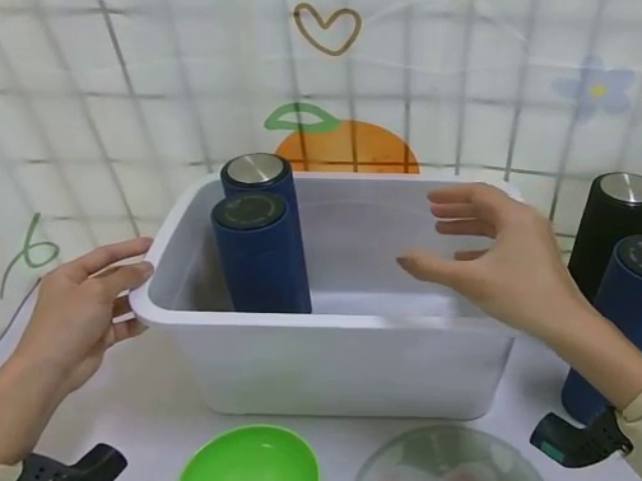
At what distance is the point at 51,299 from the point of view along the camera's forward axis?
47.8cm

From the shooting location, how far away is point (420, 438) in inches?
22.40

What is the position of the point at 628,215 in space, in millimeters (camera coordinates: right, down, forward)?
(277, -25, 521)

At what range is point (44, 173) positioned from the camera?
2.238ft

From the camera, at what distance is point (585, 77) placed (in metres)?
0.50

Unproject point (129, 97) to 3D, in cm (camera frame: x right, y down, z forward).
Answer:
(-17.5, -14.8, 59.3)

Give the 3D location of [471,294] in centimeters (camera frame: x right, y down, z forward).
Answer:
(9.5, 3.8, 37.6)

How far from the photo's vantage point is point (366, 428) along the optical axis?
1.927ft

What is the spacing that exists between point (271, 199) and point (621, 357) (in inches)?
11.76

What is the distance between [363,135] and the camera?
59.8cm

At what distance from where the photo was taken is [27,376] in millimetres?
424

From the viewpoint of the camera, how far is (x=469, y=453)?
554 mm

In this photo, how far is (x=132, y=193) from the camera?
2.265 feet

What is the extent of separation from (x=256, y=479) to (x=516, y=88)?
17.11 inches
